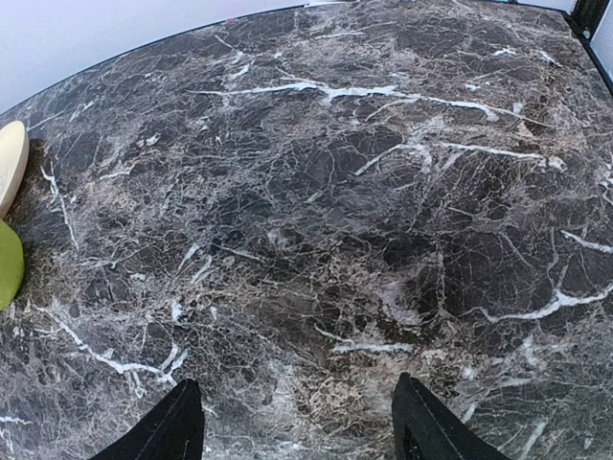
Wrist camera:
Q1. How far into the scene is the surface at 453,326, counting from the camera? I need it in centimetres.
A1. 17.6 centimetres

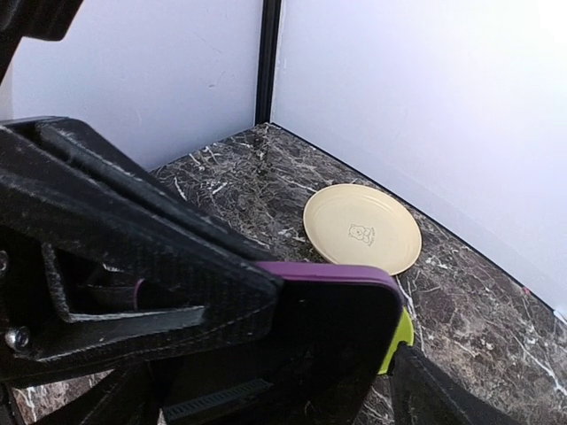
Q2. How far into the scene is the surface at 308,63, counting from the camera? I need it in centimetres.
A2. 61.1 centimetres

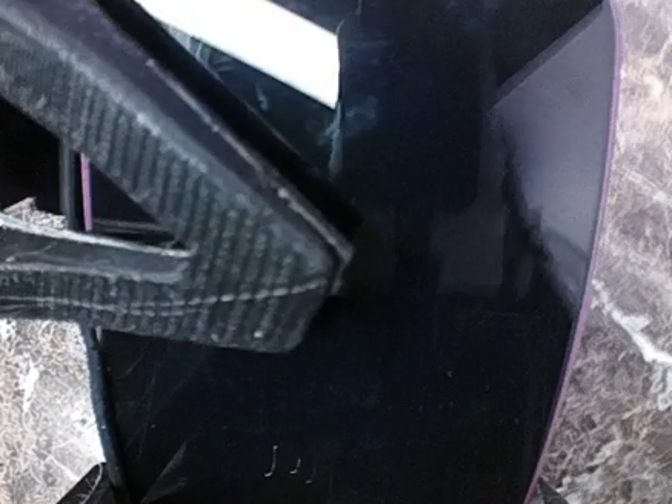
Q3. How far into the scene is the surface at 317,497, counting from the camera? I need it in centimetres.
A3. 8.6 centimetres

